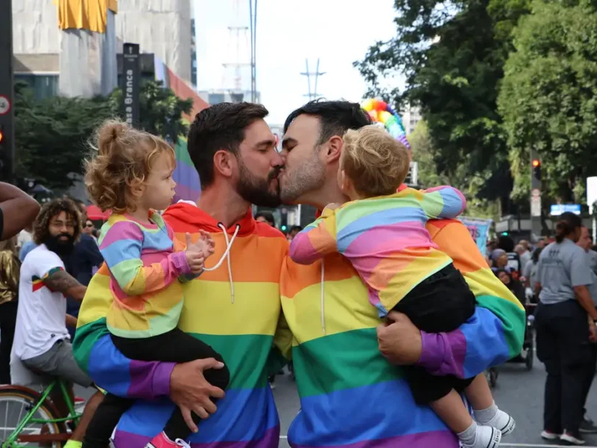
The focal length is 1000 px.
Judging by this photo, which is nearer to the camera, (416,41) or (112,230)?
(112,230)

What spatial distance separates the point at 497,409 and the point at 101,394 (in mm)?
4106

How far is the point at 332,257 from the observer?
300cm

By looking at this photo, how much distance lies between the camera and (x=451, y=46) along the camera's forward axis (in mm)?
38947

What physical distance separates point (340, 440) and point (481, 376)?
505 mm

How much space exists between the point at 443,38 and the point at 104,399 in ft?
122

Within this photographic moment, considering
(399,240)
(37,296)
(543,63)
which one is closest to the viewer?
(399,240)

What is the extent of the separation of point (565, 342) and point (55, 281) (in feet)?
15.8

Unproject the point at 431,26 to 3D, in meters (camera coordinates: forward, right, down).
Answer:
(39.25, 5.21, -7.74)

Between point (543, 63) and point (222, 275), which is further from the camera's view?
point (543, 63)

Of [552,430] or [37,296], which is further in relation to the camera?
[552,430]

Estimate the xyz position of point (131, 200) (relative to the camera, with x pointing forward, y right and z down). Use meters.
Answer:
(3.14, -0.53, -0.07)

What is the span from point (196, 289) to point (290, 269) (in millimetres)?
303

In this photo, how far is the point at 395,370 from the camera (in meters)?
2.87

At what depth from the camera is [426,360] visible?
275 cm

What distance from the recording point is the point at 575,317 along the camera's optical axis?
938 cm

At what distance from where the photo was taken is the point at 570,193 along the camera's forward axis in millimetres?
40562

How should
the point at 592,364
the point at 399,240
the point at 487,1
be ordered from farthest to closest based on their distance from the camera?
the point at 487,1, the point at 592,364, the point at 399,240

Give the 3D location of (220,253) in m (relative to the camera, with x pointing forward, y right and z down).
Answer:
(3.20, -0.25, 0.09)

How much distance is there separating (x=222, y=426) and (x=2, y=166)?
1000 centimetres

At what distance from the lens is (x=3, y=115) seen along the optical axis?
489 inches

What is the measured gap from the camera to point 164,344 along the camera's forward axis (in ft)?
9.73

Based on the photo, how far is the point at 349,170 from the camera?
9.57 ft
